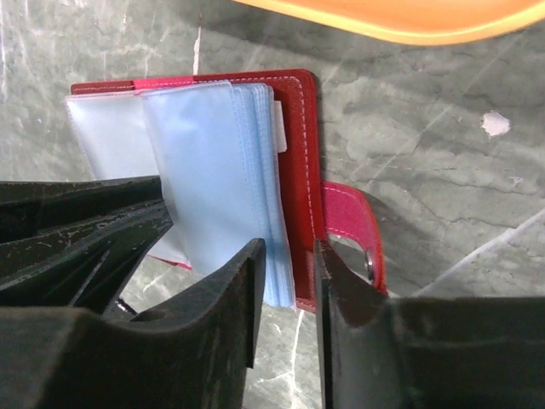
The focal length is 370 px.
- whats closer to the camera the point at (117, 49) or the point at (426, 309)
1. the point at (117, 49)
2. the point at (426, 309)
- 2. the point at (426, 309)
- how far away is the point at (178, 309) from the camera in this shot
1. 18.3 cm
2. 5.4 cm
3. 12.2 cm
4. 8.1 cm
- 4. 8.1 cm
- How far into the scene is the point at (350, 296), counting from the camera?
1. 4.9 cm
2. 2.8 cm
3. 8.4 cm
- 3. 8.4 cm
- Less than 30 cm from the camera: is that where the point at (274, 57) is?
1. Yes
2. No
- 1. Yes
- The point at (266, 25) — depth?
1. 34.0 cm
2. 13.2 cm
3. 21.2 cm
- 2. 13.2 cm
